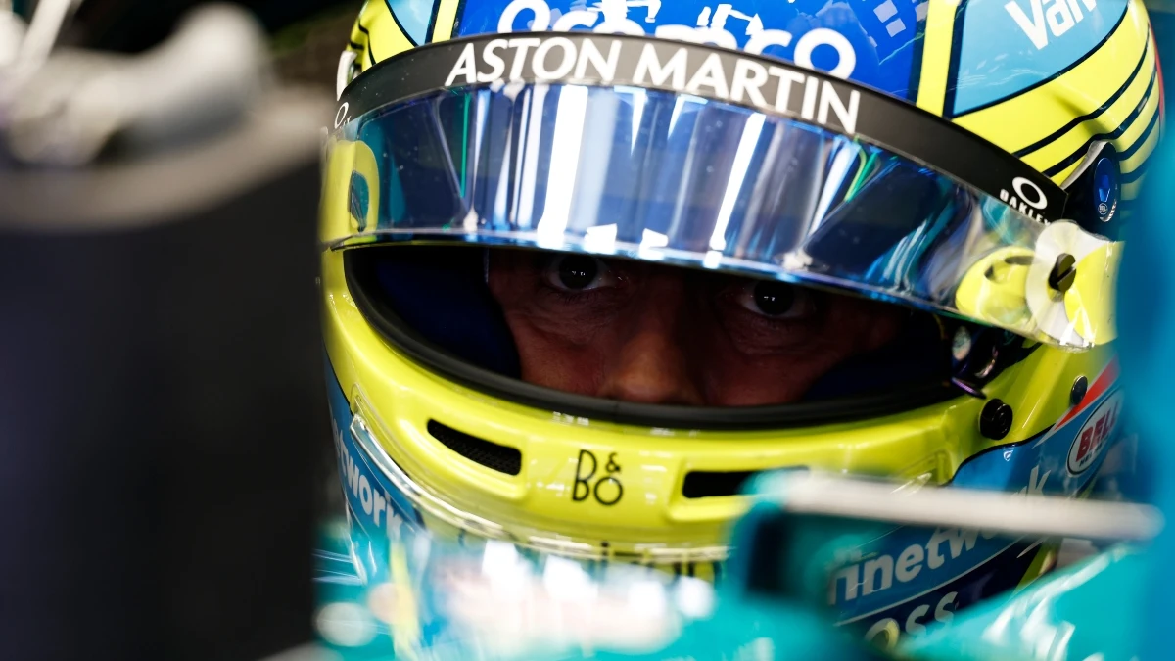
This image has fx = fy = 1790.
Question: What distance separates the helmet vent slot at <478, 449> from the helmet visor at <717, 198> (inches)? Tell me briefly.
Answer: 4 inches

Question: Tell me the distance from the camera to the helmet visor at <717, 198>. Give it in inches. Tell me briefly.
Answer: About 20 inches from the camera.

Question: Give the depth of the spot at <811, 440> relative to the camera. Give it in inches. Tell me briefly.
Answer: Approximately 21 inches.

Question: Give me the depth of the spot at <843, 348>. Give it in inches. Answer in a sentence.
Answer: The spot at <843, 348> sits about 23 inches away.

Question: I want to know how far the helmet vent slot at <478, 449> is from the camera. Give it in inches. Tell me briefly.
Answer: About 22 inches from the camera.

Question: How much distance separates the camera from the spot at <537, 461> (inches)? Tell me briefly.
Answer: Maybe 21 inches.

